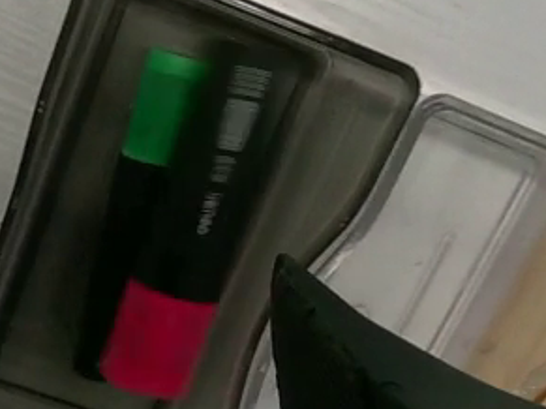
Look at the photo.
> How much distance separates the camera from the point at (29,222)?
231 mm
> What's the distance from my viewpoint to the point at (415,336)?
266 mm
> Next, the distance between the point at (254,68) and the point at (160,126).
32 mm
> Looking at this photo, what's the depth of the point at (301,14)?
225 mm
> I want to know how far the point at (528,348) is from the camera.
274 mm
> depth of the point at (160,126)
209 mm
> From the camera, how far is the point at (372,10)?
228 mm
